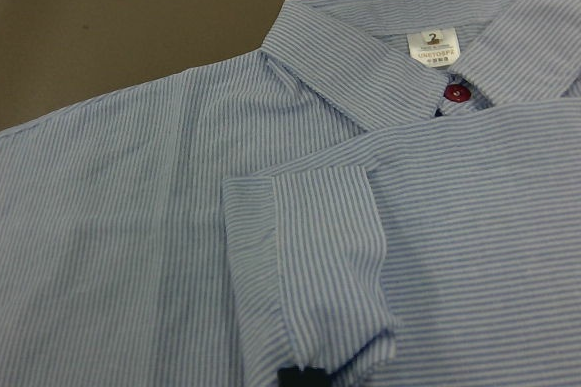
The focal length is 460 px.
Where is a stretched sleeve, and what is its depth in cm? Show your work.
Position in the image: (306, 237)
Edges: (296, 172), (324, 368)
Apparent size = √((324 - 296)² + (368 - 172)²) = 198 px
Physical size ≈ 8.5 cm
Distance from the camera = focal length × physical size / apparent size = 460 × 8.5 / 198 = 19.7 cm
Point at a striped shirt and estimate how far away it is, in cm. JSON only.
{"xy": [233, 221], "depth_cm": 21.4}
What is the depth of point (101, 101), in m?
0.28
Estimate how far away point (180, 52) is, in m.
0.29
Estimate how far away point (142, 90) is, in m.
0.28
